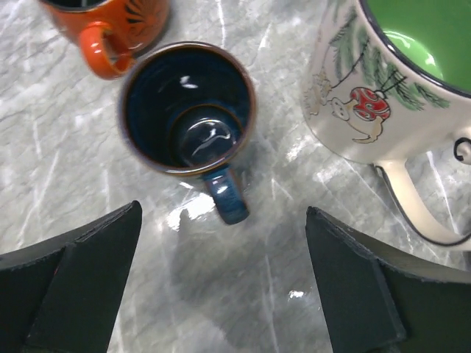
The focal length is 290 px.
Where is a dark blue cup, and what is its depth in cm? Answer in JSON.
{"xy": [187, 114], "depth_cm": 18.6}
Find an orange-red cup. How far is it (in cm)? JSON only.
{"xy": [126, 23], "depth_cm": 17.8}
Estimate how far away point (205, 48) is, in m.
0.134
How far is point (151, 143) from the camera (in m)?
0.151
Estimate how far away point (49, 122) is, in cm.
21.7
